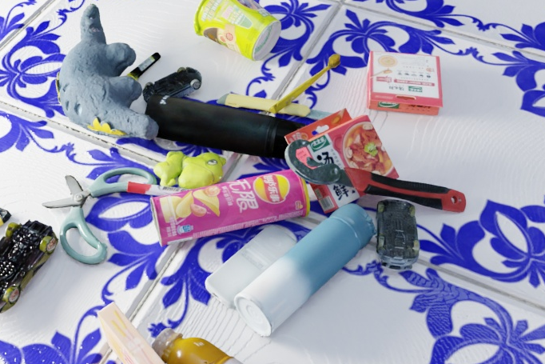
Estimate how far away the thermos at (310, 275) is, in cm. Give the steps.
Edge pixels: (245, 322), (368, 214)
Physical span parallel to the image plane: about 21.2 cm
Span in the image = sqrt((368 - 245)^2 + (322 - 214)^2) = 164 px
Focal length: about 730 px
Depth = focal length * physical span / span in the image = 730 * 21.2 / 164 = 94.4 cm
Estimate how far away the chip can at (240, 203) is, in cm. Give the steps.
Edge pixels: (155, 223), (311, 190)
Physical span parallel to the image plane: about 22.0 cm
Span in the image = sqrt((311 - 155)^2 + (223 - 190)^2) = 159 px
Depth = focal length * physical span / span in the image = 730 * 22.0 / 159 = 101.0 cm
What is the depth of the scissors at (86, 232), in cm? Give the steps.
Edge pixels: (141, 168), (78, 262)
Physical span parallel to the image plane: about 16.3 cm
Span in the image = sqrt((141 - 78)^2 + (262 - 168)^2) = 113 px
Depth = focal length * physical span / span in the image = 730 * 16.3 / 113 = 105.3 cm
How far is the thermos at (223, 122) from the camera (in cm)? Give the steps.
Edge pixels: (146, 101), (297, 129)
Physical span parallel to the image plane: about 23.6 cm
Span in the image = sqrt((297 - 146)^2 + (129 - 101)^2) = 154 px
Depth = focal length * physical span / span in the image = 730 * 23.6 / 154 = 111.9 cm
